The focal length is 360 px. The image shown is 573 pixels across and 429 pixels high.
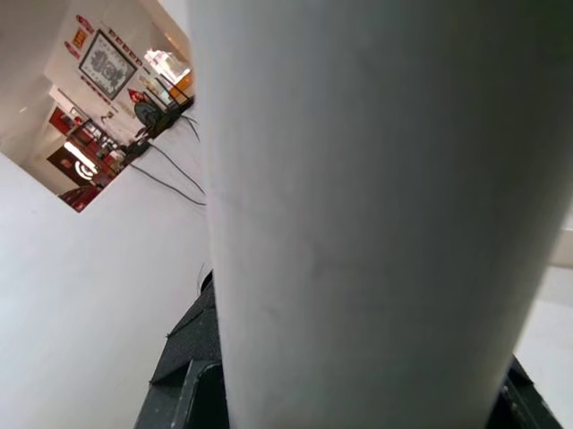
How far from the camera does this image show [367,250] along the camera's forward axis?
0.205 feet

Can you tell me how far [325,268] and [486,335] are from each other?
3.3cm

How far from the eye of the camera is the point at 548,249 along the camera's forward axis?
0.063 meters

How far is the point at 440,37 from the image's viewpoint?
53 millimetres

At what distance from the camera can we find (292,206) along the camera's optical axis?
66 millimetres

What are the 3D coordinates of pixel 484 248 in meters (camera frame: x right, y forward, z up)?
(0.033, 0.059, -0.006)

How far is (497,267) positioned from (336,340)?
0.033m

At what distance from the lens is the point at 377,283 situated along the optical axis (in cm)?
6.3

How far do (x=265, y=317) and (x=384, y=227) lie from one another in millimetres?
31

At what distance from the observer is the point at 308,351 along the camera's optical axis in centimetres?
7.7

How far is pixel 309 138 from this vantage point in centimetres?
6.1

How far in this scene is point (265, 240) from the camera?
0.225 feet

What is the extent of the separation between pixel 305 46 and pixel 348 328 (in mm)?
52

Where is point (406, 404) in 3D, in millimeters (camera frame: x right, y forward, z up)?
(23, 68, -36)

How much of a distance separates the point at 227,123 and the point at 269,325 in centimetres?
4.1

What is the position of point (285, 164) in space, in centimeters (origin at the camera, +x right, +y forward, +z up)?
(0.0, 6.4, 0.8)

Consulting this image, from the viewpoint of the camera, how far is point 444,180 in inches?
2.11
